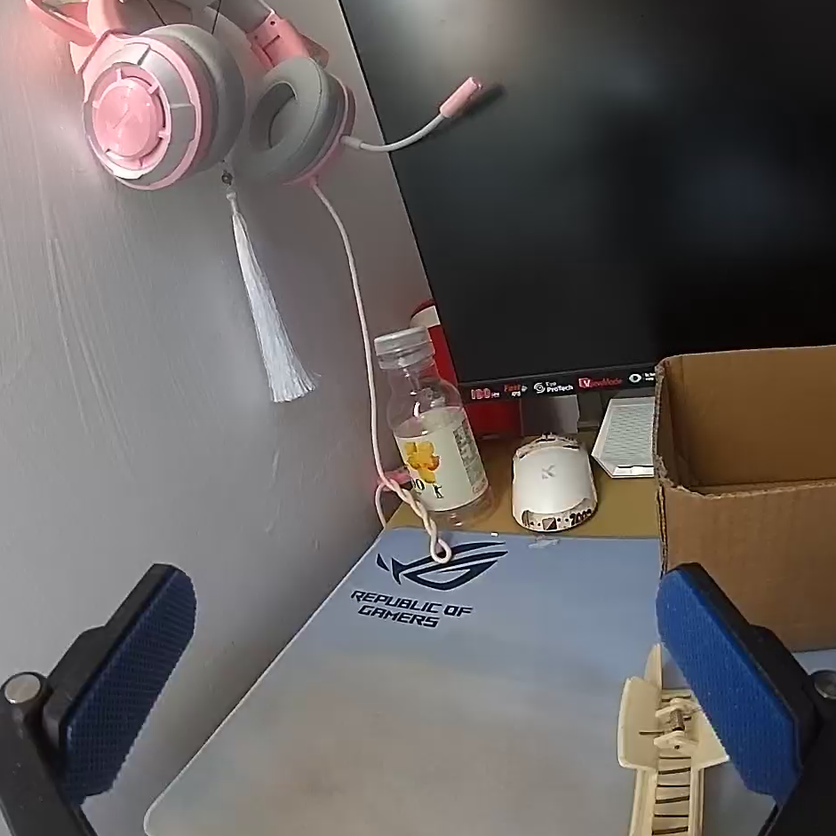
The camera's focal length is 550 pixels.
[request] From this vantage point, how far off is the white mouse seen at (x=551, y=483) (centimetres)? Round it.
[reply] 38 centimetres
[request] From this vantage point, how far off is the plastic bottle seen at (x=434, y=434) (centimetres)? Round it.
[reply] 39 centimetres
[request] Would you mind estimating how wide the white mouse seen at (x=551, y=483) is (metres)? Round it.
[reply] 0.06 metres
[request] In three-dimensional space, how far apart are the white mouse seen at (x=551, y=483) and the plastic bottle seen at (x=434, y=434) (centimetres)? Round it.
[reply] 9 centimetres
